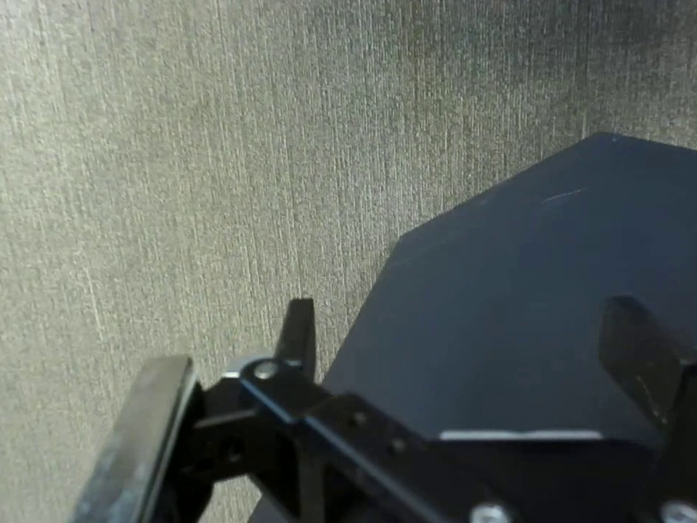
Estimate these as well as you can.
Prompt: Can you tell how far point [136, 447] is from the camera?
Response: Looks like 9.3 centimeters.

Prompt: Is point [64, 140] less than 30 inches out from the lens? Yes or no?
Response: no

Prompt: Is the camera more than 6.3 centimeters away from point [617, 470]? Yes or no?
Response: yes

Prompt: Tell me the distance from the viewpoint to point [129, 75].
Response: I'd estimate 92.4 centimeters.

